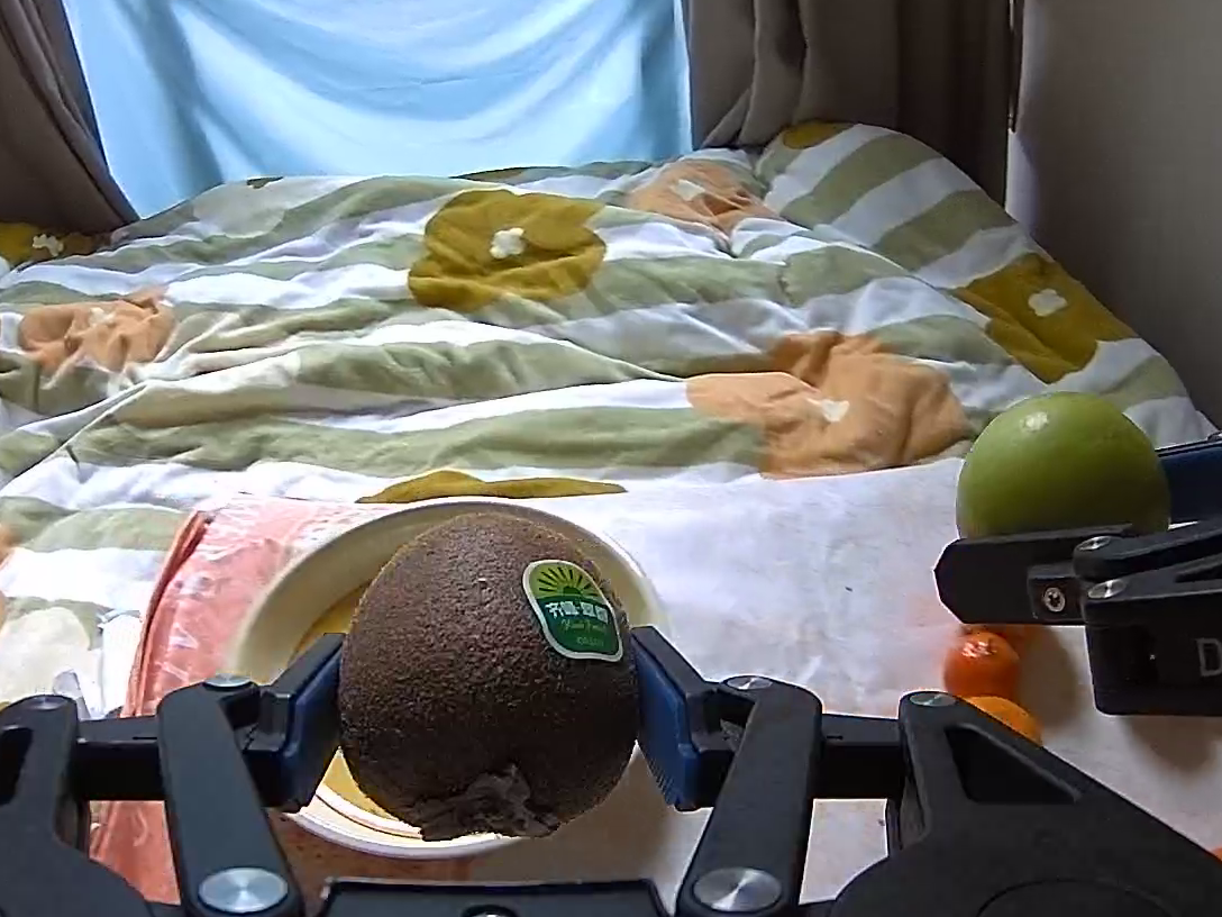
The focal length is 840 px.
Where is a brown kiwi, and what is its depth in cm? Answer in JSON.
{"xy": [468, 722], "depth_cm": 11.3}
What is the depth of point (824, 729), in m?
0.095
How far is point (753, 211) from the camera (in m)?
1.158
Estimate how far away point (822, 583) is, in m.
0.401
